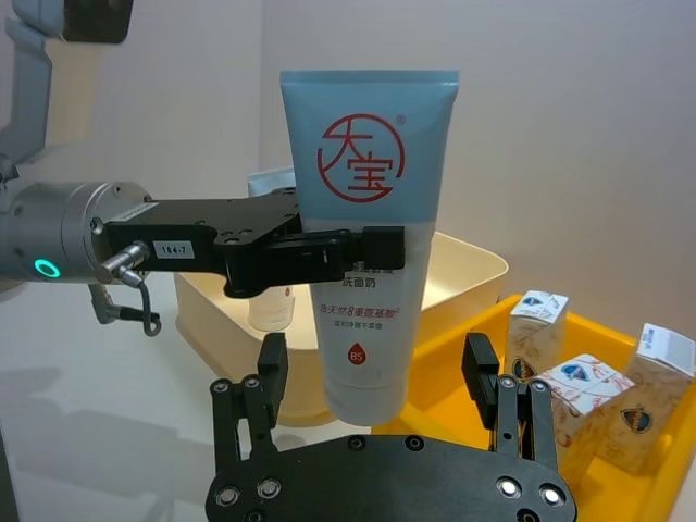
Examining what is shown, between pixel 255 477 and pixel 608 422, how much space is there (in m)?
0.26

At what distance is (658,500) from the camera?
226mm

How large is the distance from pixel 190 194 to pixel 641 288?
2.259 feet

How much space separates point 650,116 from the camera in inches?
15.41

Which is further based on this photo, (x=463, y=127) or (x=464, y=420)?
(x=463, y=127)

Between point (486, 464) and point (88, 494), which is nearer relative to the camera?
point (486, 464)

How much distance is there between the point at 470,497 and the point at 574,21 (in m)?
0.48

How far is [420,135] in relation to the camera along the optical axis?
0.16m

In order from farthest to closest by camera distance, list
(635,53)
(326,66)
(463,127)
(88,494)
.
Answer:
(326,66)
(463,127)
(635,53)
(88,494)

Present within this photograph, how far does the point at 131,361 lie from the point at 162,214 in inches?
10.15

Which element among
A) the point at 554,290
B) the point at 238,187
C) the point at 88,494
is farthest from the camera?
the point at 238,187

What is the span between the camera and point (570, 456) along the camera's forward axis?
0.853 ft

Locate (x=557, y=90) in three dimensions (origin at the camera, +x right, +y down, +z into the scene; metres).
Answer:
(0.219, -0.180, 0.447)

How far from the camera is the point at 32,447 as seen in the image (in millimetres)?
318

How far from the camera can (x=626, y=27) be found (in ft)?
1.29

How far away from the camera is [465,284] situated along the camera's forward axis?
1.861 ft

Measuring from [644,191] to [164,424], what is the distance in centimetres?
48.1

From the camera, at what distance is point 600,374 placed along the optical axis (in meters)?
0.27

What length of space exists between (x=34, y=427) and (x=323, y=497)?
1.121 ft

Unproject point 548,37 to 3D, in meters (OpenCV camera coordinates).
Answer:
(0.208, -0.234, 0.442)

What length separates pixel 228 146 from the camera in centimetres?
80.2

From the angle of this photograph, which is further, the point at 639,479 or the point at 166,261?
the point at 639,479

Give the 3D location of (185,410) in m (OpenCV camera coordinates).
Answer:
(-0.138, 0.125, 0.356)
